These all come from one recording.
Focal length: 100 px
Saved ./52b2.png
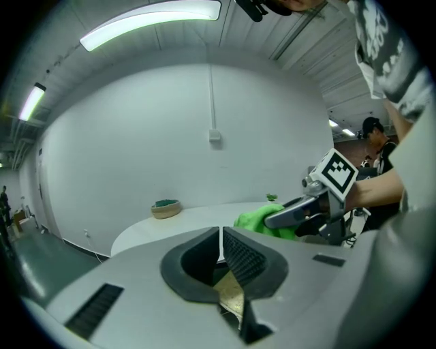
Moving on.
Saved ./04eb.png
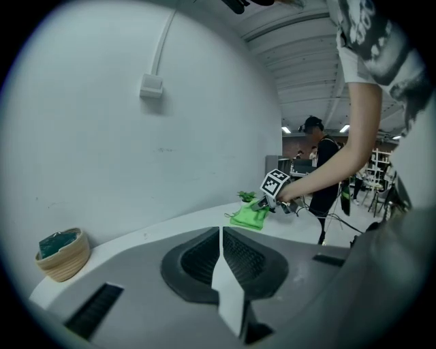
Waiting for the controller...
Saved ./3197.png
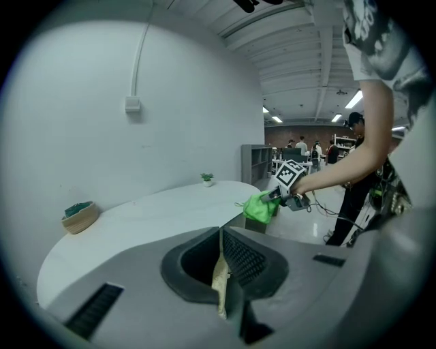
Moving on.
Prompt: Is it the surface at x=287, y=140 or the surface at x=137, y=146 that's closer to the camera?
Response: The surface at x=137, y=146.

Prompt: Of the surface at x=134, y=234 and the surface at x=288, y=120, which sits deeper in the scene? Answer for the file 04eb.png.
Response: The surface at x=288, y=120.

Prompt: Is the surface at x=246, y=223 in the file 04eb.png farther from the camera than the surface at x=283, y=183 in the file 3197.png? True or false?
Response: True.

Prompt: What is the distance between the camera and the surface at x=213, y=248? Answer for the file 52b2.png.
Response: ~8.6cm.

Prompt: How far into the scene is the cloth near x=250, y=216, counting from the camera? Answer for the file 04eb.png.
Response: ~42.5cm.

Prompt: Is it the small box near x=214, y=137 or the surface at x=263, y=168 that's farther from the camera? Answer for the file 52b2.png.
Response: The surface at x=263, y=168.

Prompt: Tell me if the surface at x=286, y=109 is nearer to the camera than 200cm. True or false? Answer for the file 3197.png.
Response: False.

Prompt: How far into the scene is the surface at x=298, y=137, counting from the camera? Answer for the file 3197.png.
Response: ~392.7cm.

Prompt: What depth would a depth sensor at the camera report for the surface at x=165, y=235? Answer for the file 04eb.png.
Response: ~33.0cm.

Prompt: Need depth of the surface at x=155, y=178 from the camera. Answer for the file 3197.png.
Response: ~63.2cm.

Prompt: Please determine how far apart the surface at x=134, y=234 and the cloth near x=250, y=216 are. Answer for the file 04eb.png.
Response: ~49.7cm.

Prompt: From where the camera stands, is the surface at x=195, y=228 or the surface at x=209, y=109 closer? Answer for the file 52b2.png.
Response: The surface at x=195, y=228.

